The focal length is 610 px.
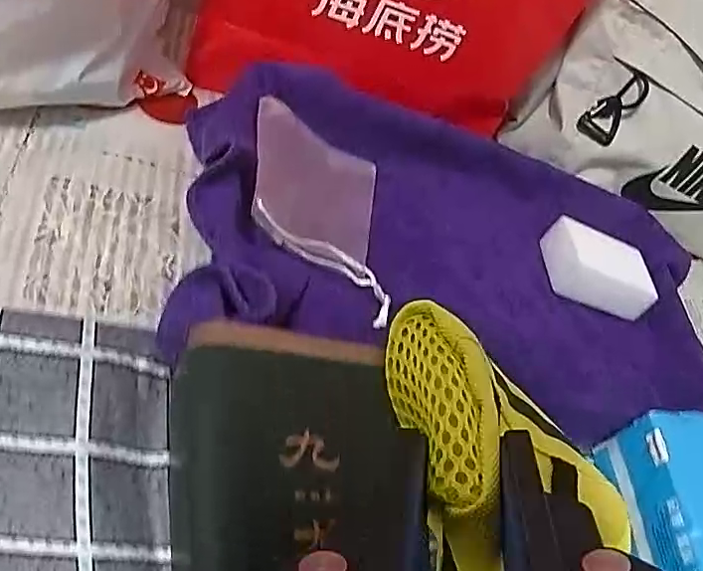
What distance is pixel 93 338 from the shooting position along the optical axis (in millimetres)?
240

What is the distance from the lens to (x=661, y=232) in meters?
0.45

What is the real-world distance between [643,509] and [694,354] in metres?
0.15

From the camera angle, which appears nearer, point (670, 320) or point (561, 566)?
point (561, 566)

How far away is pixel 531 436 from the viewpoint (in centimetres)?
11.9

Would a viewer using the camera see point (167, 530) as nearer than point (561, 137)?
Yes

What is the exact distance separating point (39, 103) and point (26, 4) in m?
0.07

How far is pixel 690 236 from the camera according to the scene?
50.7 cm

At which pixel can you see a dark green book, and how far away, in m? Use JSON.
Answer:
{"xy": [279, 457], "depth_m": 0.195}

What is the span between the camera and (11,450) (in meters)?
0.21

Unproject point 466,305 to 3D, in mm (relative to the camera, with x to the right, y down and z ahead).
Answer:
(68, 12, 357)

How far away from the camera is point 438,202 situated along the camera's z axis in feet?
1.32

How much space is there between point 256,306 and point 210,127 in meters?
0.12

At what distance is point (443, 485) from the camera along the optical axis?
0.366 feet

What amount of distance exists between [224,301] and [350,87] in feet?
0.65

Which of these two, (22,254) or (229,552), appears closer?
(229,552)

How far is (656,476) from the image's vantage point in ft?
0.92

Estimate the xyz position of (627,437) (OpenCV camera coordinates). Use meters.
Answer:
(0.149, 0.084, 0.303)
